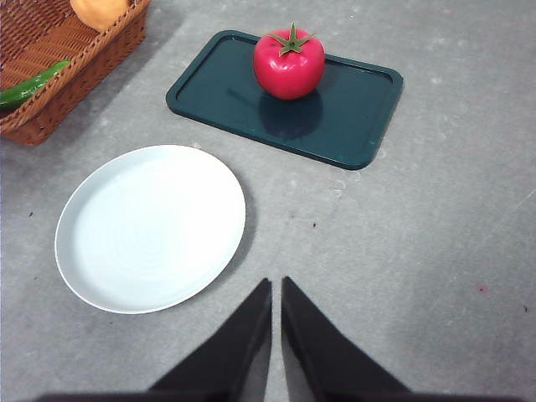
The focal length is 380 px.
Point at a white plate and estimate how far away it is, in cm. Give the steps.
Pixel: (152, 227)
Opposite edges: (67, 284), (233, 173)
Size in the image = √((233 - 67)² + (284 - 173)²) = 200 px
Physical size ≈ 18.3 cm
Distance = focal length × physical size / size in the image = 380 × 18.3 / 200 = 34.8 cm
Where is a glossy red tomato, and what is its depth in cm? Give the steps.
Pixel: (289, 64)
Opposite edges: (255, 77), (323, 49)
Size in the image = √((323 - 255)² + (77 - 49)²) = 74 px
Physical size ≈ 8.2 cm
Distance = focal length × physical size / size in the image = 380 × 8.2 / 74 = 42.1 cm
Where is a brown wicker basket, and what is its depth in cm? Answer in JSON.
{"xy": [59, 50], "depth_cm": 53.0}
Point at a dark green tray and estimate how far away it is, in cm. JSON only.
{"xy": [352, 110], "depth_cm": 44.9}
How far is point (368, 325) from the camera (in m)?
0.325
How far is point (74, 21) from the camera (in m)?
0.564
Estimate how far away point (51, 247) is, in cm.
37.9
